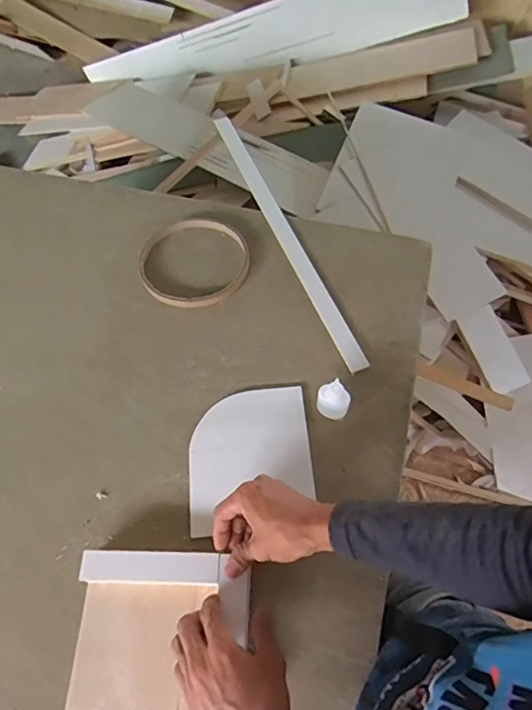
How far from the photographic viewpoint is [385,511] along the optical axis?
0.46 metres

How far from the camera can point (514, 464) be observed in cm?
130.8

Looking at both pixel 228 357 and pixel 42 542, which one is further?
pixel 228 357

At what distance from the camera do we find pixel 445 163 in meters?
1.38

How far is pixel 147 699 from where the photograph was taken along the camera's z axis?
0.51m

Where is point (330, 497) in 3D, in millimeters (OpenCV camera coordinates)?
(77, 170, 599)

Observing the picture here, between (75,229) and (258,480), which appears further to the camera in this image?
(75,229)

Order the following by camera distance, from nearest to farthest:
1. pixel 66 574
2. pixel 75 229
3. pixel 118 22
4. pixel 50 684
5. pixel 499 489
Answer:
pixel 50 684 < pixel 66 574 < pixel 75 229 < pixel 499 489 < pixel 118 22

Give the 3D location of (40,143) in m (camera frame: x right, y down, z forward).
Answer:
(-0.836, -0.783, 1.862)

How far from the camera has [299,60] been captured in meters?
1.74

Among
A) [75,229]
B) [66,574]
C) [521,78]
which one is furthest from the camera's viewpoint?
[521,78]

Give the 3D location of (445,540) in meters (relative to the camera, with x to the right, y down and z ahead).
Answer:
(0.151, 0.156, 0.421)

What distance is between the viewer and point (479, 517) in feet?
1.38

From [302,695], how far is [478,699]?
0.682ft

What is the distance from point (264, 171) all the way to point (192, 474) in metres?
0.99

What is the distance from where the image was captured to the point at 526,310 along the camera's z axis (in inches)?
52.83

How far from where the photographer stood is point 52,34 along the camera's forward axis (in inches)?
77.11

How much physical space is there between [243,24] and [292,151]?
0.52 metres

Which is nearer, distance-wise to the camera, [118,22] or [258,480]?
[258,480]

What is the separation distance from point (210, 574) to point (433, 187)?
1094 millimetres

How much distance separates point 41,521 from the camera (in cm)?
59.6

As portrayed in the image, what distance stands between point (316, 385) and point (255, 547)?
0.24 meters

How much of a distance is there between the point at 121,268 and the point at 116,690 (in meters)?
0.54
